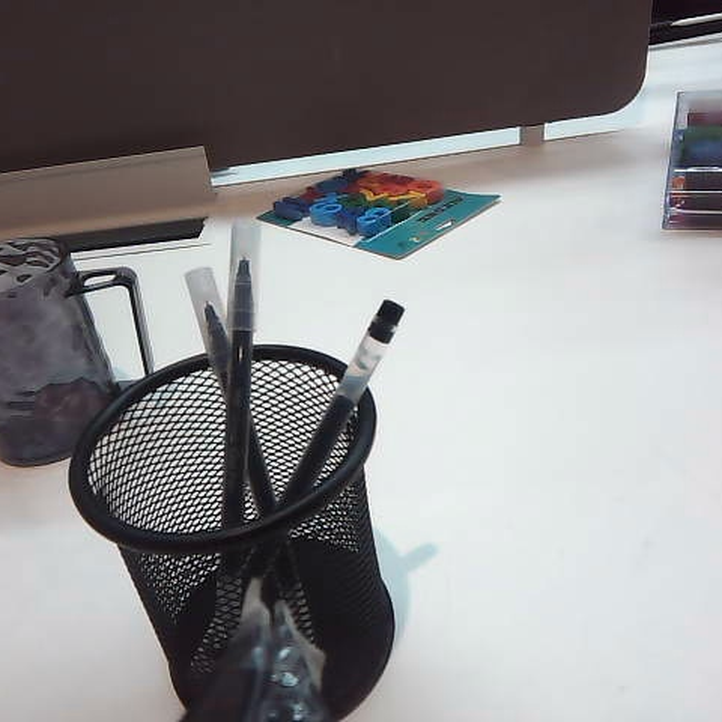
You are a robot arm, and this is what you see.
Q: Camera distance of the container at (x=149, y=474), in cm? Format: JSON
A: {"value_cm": 23.4}
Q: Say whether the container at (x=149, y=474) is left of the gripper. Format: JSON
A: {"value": true}
